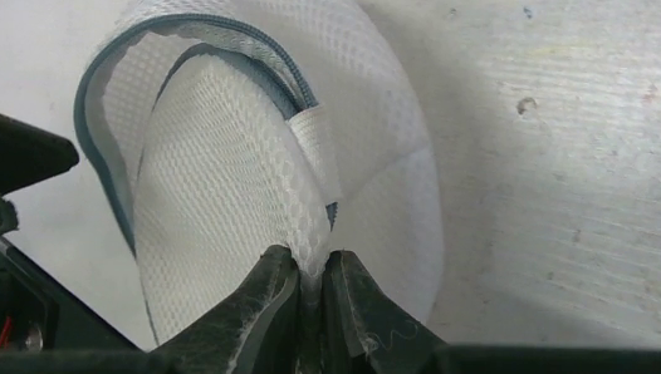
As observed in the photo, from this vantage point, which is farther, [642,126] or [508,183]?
[508,183]

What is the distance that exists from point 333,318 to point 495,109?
11.5cm

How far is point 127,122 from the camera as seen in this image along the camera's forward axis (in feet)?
0.694

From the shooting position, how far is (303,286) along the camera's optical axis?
12.7 centimetres

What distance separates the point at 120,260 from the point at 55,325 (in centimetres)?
11.8

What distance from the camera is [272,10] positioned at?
179 mm

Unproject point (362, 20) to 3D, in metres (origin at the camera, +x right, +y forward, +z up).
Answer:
(0.010, 0.177, 0.054)

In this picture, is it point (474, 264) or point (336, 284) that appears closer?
point (336, 284)

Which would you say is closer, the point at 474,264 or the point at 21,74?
the point at 474,264

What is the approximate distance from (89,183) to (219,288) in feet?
0.829

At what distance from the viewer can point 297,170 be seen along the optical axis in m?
0.135

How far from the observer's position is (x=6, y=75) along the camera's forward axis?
543mm

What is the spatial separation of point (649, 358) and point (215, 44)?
0.161 meters

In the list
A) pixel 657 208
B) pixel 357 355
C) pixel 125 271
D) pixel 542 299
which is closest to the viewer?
pixel 357 355

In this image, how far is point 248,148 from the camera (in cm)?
15.8

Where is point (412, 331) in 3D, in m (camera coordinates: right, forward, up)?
(0.013, 0.086, -0.023)

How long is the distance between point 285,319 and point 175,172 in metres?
0.110

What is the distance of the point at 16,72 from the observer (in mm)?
524

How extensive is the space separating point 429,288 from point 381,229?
32 mm

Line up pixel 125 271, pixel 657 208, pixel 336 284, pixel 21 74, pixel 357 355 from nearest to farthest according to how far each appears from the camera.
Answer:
pixel 357 355 → pixel 336 284 → pixel 657 208 → pixel 125 271 → pixel 21 74

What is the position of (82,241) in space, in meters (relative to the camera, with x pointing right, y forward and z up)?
(-0.189, 0.410, -0.042)

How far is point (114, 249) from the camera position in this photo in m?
0.374

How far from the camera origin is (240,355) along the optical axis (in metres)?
0.074
